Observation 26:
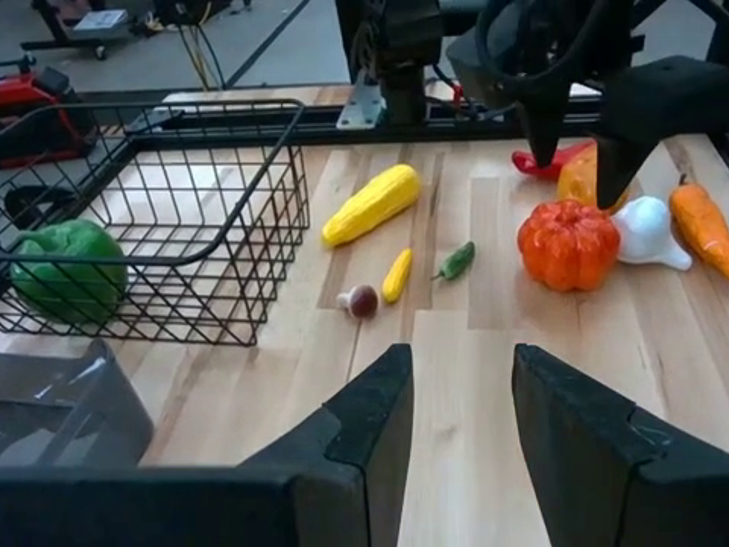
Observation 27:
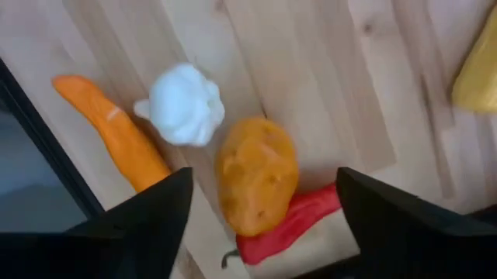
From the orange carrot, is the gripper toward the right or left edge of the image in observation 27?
right

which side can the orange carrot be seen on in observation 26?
right

